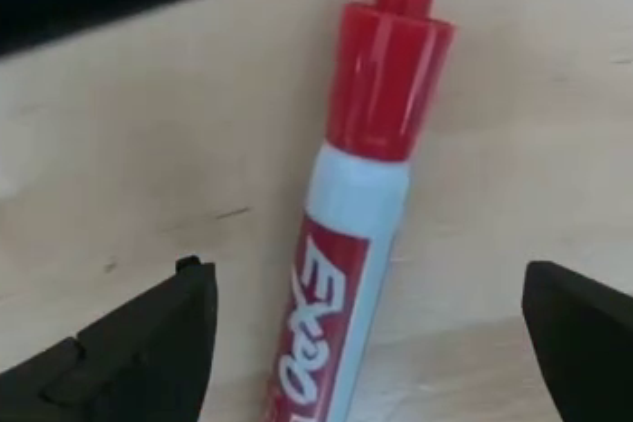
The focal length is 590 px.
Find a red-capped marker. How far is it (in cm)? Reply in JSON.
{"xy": [342, 267], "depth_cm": 10.1}
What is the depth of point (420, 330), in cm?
12.8
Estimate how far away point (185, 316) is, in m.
0.087
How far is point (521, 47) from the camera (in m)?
0.106
